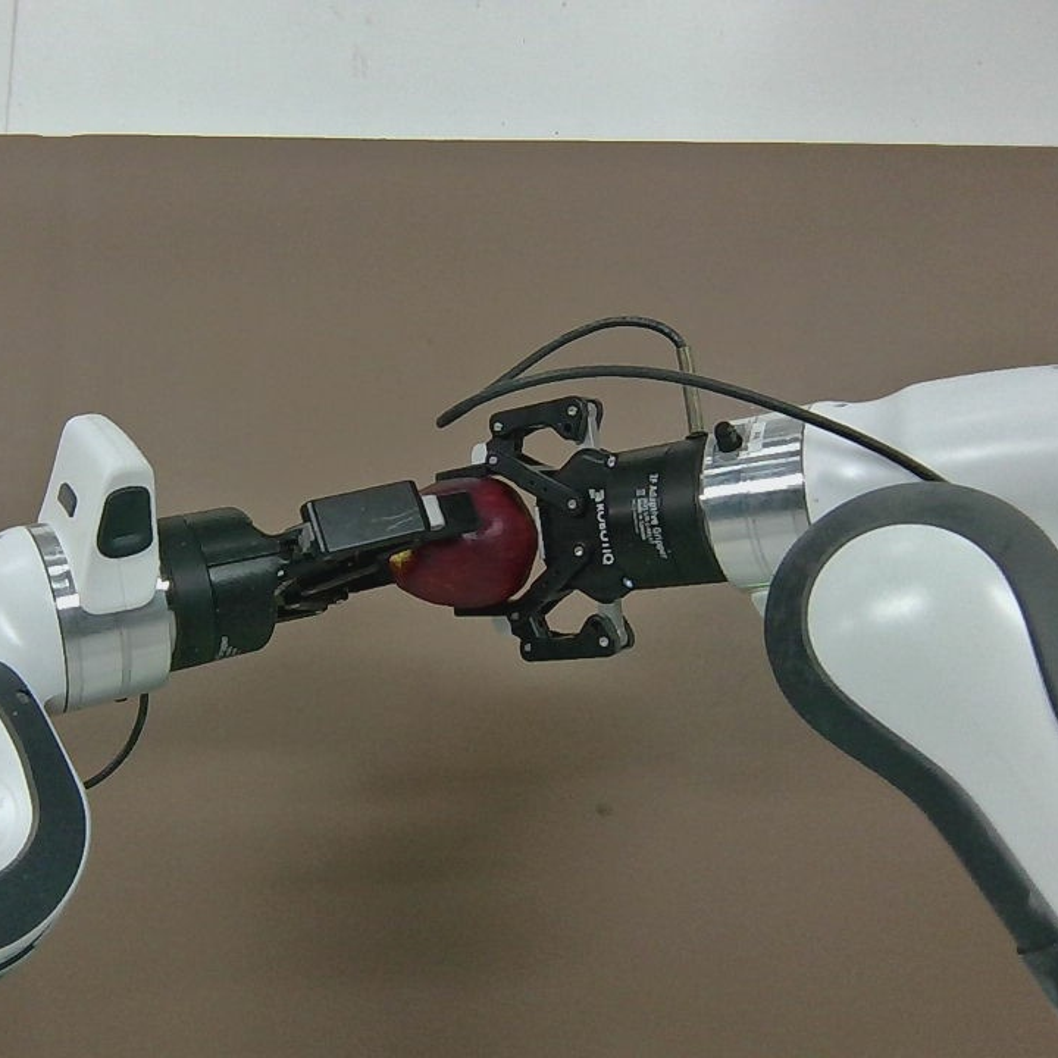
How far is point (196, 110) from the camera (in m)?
0.935
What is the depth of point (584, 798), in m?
0.852
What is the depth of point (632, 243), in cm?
92.4
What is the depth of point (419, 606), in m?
0.870
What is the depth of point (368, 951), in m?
0.829
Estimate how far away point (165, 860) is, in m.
0.841
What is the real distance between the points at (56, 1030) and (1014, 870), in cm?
76.5
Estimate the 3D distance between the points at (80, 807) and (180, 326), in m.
0.582
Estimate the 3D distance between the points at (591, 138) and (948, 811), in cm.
76.3
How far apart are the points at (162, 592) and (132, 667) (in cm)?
3.7
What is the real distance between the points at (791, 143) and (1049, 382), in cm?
60.8
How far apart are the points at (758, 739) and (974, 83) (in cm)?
64.9
